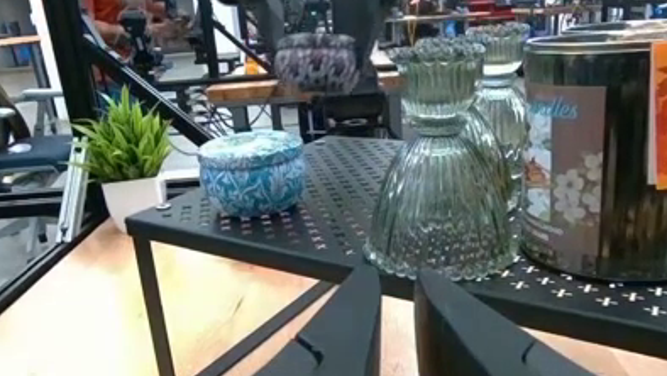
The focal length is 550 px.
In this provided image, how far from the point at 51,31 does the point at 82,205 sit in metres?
0.220

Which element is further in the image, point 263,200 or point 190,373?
point 190,373

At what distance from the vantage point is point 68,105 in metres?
0.725

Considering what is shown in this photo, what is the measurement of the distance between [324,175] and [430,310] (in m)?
0.281

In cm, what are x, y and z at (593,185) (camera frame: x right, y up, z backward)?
(9.7, 0.1, -20.0)

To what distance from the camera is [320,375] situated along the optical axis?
0.064 m

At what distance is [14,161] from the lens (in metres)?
2.524

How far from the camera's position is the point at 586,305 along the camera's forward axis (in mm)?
197

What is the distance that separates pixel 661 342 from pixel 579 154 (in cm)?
7.1

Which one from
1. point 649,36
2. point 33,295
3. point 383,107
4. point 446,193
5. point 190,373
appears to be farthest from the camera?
point 383,107

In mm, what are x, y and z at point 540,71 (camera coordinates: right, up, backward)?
(78, 43, -204)

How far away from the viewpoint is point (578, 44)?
19.5 centimetres

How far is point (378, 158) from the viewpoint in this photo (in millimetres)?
401

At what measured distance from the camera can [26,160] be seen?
2502 millimetres

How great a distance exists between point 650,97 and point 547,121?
0.037m

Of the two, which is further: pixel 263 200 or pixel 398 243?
pixel 263 200

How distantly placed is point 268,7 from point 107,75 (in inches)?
15.05

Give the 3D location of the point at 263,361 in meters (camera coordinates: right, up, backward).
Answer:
(-0.052, -0.131, -0.411)

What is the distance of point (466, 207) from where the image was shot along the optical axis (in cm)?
23.3

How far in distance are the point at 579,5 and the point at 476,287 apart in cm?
369.6

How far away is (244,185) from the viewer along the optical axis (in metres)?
0.299

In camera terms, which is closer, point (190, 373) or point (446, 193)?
point (446, 193)

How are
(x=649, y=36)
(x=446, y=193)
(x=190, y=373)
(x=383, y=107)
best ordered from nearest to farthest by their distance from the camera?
1. (x=649, y=36)
2. (x=446, y=193)
3. (x=190, y=373)
4. (x=383, y=107)
